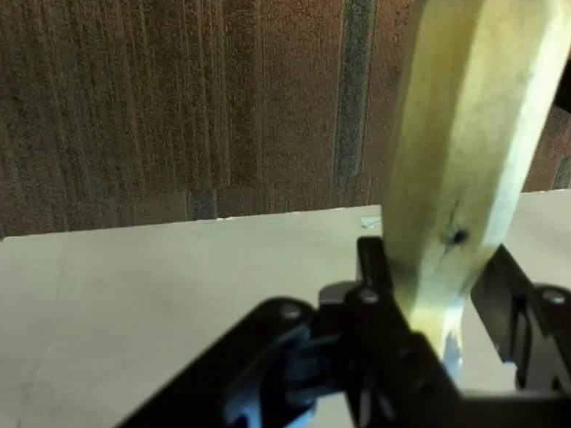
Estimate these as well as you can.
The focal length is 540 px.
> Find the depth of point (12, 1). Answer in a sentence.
From the viewpoint of this photo, point (12, 1) is 821 millimetres away.
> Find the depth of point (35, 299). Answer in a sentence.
From the viewpoint of this photo, point (35, 299) is 347 millimetres away.
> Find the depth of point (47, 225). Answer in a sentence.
From the viewpoint of this photo, point (47, 225) is 1024 millimetres away.
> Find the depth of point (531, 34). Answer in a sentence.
From the viewpoint of this photo, point (531, 34) is 111 millimetres away.
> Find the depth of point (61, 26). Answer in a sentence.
From the viewpoint of this photo, point (61, 26) is 853 millimetres away.
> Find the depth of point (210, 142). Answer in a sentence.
From the viewpoint of this photo, point (210, 142) is 1010 millimetres away.
